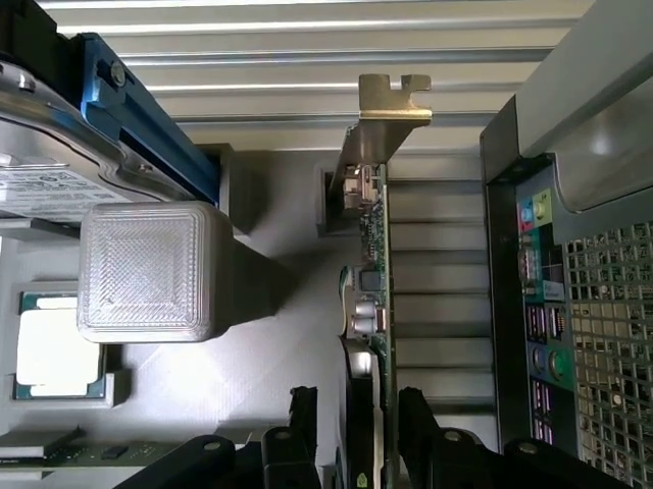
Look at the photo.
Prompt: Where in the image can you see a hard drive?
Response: (36,107)

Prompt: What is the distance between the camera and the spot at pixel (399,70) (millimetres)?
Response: The spot at pixel (399,70) sits 238mm from the camera.

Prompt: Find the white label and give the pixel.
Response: (51,187)

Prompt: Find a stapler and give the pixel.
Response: There isn't a stapler in this view.

